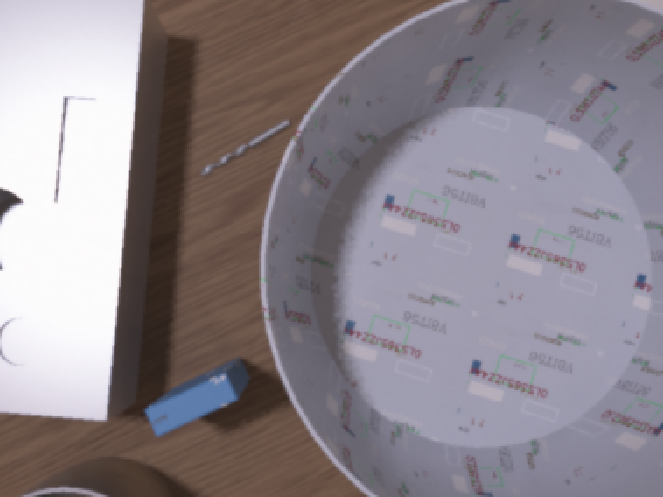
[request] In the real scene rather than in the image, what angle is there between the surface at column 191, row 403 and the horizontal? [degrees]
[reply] 1
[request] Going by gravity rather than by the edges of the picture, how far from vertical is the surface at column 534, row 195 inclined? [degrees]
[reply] 90
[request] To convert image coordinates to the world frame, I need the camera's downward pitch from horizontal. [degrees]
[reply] 87
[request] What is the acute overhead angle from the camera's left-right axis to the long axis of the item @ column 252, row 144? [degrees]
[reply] 31
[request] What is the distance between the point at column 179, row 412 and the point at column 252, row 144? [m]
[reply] 0.15
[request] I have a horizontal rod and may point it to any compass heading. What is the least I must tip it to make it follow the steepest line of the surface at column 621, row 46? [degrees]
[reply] 86
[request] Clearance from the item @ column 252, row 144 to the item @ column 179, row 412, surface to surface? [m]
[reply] 0.09
